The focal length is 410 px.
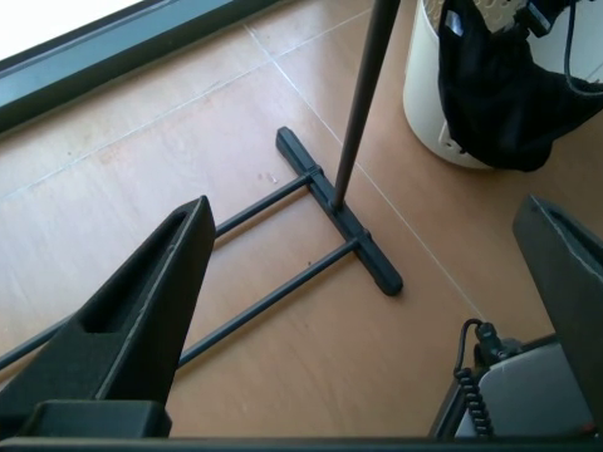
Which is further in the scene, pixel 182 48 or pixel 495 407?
pixel 182 48

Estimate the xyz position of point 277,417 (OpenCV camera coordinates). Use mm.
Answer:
(-41, 334, 720)

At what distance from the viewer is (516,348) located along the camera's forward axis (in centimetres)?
55.6

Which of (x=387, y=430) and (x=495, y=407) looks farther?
(x=387, y=430)

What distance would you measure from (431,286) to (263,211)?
369 mm

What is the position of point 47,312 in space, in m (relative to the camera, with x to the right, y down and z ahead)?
(-0.466, 0.159, 0.796)

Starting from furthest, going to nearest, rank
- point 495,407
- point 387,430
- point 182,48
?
1. point 182,48
2. point 387,430
3. point 495,407

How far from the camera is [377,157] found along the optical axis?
2.912 feet

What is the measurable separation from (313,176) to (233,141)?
0.20m

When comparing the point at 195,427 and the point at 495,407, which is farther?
the point at 195,427

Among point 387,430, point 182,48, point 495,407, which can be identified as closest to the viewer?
point 495,407

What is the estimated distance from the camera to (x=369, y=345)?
29.58 inches

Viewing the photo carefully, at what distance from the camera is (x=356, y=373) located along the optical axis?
736mm

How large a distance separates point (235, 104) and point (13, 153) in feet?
1.55

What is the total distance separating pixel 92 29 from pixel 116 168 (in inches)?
13.10

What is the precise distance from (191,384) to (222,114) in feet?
1.86

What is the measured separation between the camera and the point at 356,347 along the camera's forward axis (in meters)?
0.75

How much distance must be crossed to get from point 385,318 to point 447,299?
129 millimetres

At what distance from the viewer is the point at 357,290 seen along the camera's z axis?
0.79 m

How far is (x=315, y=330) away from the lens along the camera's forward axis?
2.516 ft

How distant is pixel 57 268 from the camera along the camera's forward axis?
0.82 meters

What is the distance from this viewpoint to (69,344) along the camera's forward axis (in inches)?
5.17

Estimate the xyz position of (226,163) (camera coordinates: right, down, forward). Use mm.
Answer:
(-156, -133, 894)
